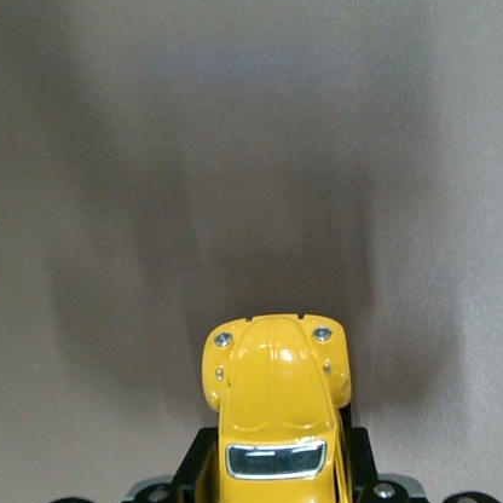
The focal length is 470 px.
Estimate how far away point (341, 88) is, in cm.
14.6
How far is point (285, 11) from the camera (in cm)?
14.4
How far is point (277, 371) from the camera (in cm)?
13.1
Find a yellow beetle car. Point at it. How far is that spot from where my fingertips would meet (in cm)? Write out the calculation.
Where the fingertips would meet: pixel (284, 449), depth ≈ 16.4 cm
Yellow beetle car: pixel (276, 370), depth ≈ 13.1 cm
Ahead = object depth - fingertip depth = 13.1 - 16.4 = -3.3 cm
Right of the fingertips ≈ 0.0 cm
Down from the fingertips ≈ -3.4 cm
Distance = sqrt(ahead^2 + right^2 + down^2) = sqrt((-3.3)^2 + 0.0^2 + (-3.4)^2) = 4.7 cm
